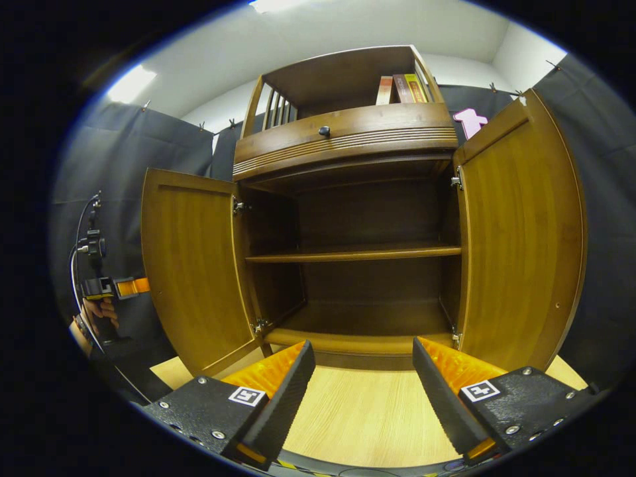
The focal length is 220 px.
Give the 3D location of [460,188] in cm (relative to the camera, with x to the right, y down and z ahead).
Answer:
(29.4, -12.4, 36.3)

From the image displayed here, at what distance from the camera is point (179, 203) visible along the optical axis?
0.426 m

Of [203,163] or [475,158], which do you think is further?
[203,163]

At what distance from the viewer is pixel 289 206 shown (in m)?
0.901

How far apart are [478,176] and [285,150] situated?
47.6cm

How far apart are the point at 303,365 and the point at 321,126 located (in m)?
0.582

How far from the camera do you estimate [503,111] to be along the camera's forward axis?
0.144 meters

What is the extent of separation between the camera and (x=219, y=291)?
0.517m

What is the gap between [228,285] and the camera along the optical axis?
0.549m

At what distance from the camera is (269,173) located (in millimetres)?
582

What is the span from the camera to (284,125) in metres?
0.546

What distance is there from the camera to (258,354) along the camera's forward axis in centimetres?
64.9

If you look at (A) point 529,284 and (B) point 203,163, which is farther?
(B) point 203,163

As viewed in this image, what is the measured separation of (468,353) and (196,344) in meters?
0.627

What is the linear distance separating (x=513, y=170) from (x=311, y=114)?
1.222 meters

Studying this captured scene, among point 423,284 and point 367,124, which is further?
point 423,284

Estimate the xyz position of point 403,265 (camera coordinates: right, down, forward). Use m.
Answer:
(0.353, 0.131, 0.828)
